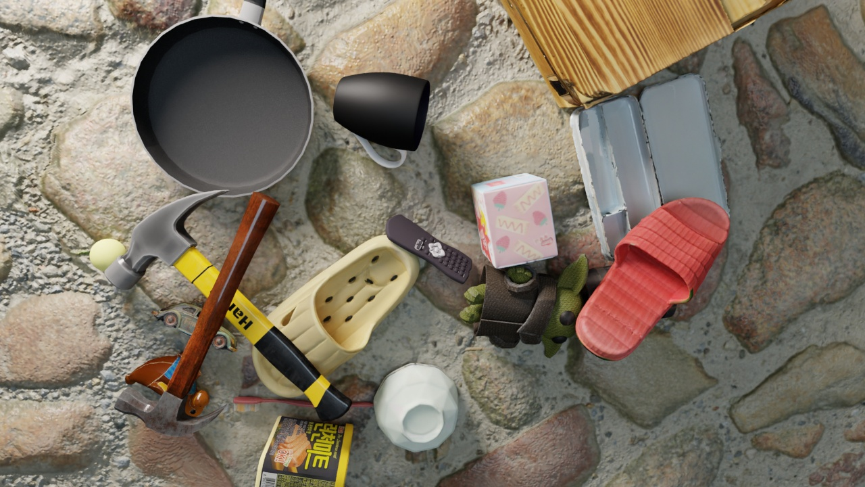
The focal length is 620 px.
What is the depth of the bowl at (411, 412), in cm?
81.0
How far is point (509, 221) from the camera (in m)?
0.719
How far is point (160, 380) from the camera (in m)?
0.756
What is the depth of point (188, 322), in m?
0.747
